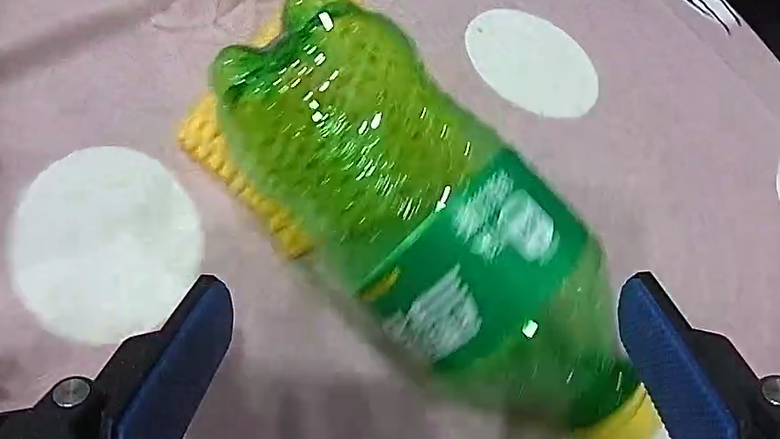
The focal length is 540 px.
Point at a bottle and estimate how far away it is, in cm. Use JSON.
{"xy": [477, 270], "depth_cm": 12.0}
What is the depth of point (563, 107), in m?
0.245
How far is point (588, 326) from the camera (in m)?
0.132
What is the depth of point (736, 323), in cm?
20.1
